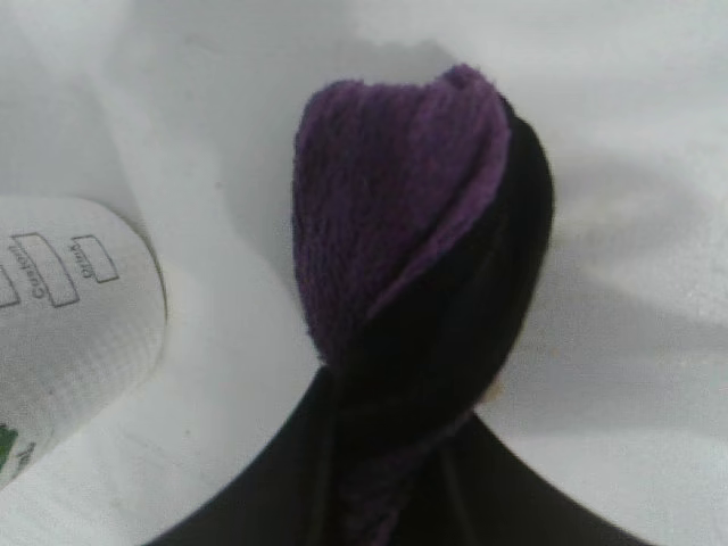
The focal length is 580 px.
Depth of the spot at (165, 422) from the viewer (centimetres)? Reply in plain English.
In camera coordinates, the spot at (165, 422) has a depth of 15.7 centimetres.
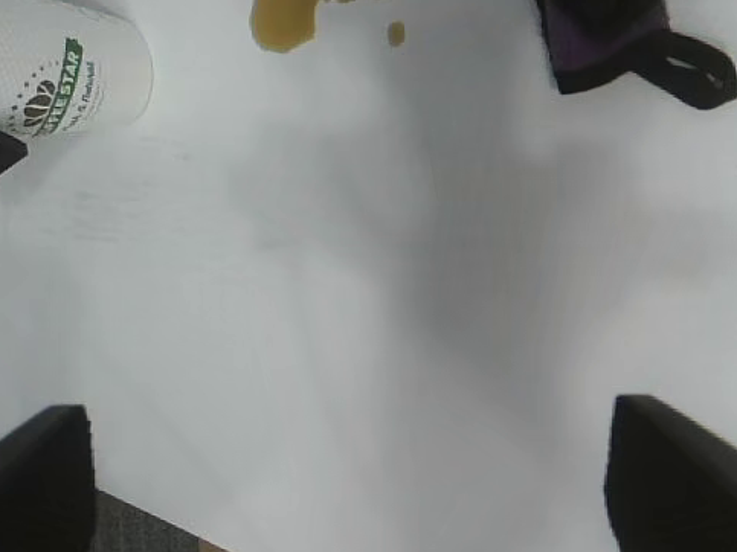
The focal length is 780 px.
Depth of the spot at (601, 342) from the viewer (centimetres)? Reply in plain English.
In camera coordinates, the spot at (601, 342) has a depth of 29.2 centimetres.
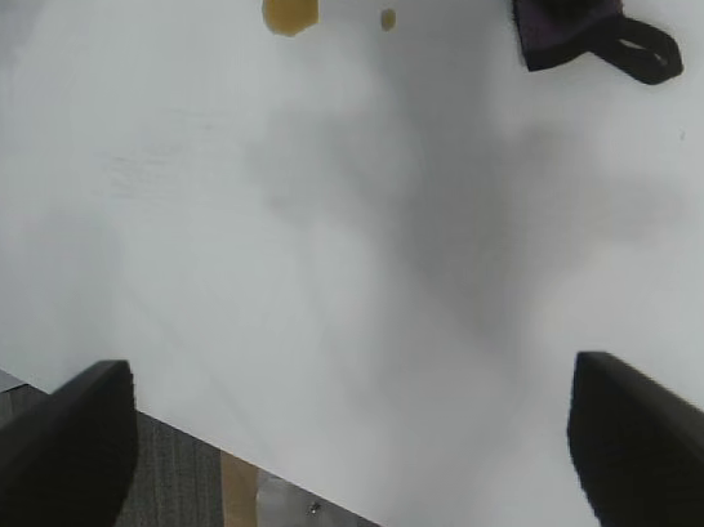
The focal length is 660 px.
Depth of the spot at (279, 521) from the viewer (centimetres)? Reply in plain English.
In camera coordinates, the spot at (279, 521) has a depth of 44.1 centimetres.
